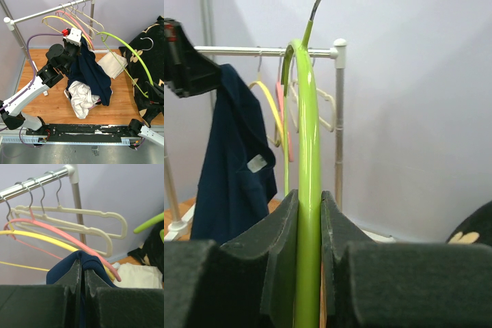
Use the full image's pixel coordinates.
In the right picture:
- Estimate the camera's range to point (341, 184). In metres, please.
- 0.790 meters
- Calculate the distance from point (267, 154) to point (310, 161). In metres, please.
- 0.350 meters
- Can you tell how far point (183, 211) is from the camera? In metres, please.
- 0.937 meters
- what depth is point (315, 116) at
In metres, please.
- 0.148 meters
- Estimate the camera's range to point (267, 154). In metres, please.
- 0.466 meters
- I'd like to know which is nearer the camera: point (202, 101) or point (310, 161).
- Point (310, 161)
